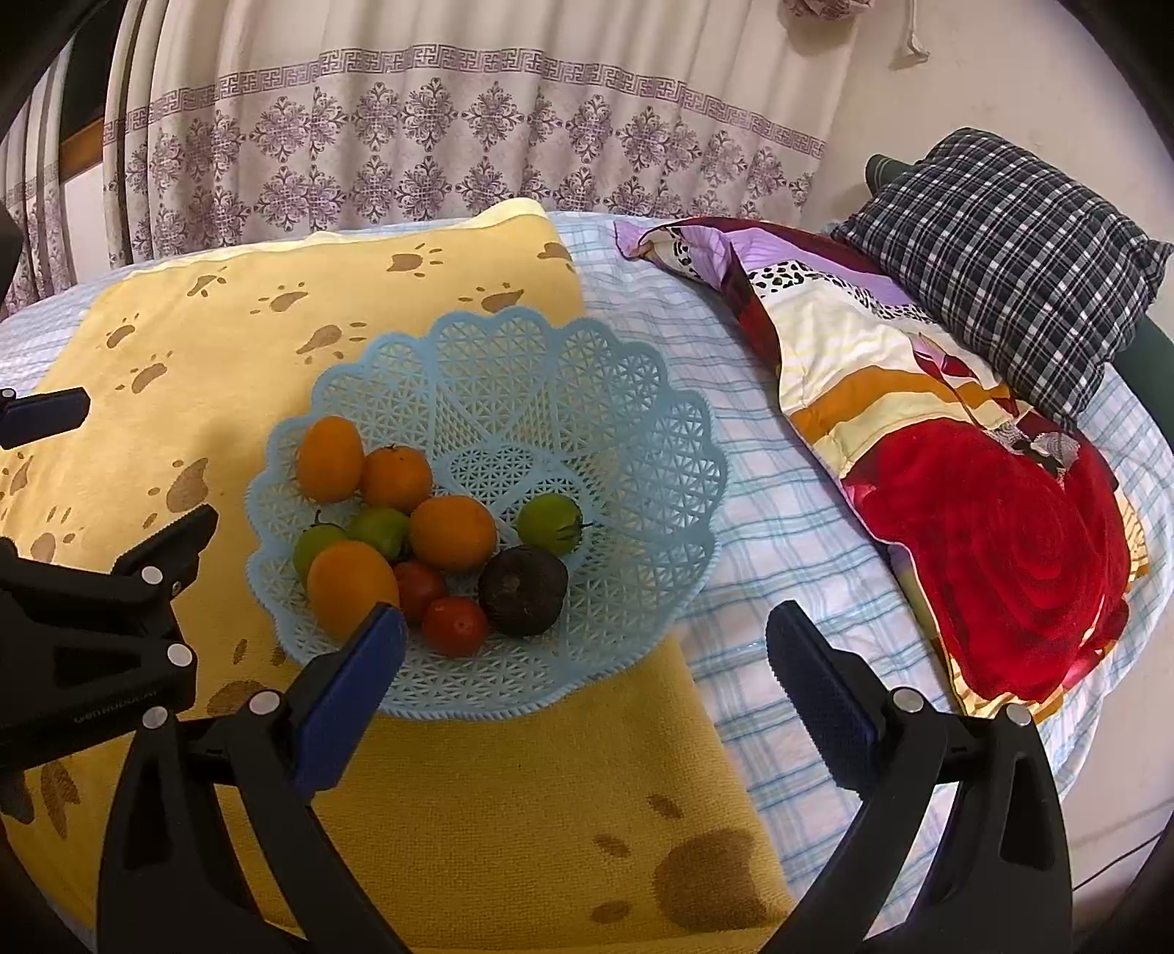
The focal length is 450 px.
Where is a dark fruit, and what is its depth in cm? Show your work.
Location: (523, 581)
Edges: (510, 634), (532, 545)
Apparent size = √((532 − 510)² + (634 − 545)²) = 92 px
Physical size ≈ 3.7 cm
Depth = focal length × physical size / apparent size = 450 × 3.7 / 92 = 18.1 cm
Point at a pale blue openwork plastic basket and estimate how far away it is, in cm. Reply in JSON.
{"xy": [519, 409], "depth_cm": 26.1}
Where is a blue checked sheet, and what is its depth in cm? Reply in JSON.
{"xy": [789, 534], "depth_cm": 24.0}
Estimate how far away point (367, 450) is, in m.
0.229
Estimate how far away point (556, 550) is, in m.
0.196
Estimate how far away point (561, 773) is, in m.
0.136
